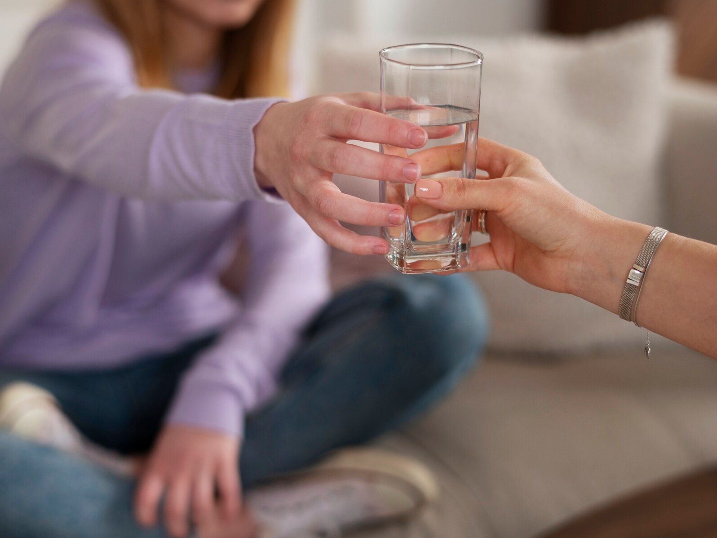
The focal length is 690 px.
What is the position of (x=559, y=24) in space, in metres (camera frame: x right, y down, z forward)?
(0.78, -0.95, 2.71)

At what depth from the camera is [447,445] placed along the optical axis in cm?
109

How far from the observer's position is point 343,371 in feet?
3.23

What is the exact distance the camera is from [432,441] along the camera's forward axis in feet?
3.59

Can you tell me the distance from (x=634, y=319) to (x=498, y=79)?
808mm

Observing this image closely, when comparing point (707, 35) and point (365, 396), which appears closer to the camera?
point (365, 396)

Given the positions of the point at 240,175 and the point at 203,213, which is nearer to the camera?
the point at 240,175

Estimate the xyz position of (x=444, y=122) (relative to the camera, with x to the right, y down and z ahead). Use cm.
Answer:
(6, -11, 51)

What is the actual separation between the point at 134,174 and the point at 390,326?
455 millimetres

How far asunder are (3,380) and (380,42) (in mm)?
885

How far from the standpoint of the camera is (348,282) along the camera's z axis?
4.46 feet

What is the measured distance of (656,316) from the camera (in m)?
0.53

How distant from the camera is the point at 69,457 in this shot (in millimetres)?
839

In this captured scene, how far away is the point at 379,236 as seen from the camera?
2.04ft

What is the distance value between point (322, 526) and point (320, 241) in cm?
49

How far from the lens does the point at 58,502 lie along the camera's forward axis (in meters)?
0.81

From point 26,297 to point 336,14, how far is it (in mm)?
1973

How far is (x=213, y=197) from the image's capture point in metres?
0.64

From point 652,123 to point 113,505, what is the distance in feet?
3.45

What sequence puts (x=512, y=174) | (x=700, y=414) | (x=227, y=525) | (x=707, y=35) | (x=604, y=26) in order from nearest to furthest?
(x=512, y=174), (x=227, y=525), (x=700, y=414), (x=707, y=35), (x=604, y=26)

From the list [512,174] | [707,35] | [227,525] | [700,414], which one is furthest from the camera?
[707,35]

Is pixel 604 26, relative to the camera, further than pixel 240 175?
Yes

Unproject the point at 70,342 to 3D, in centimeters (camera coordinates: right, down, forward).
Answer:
(-44, 11, 105)
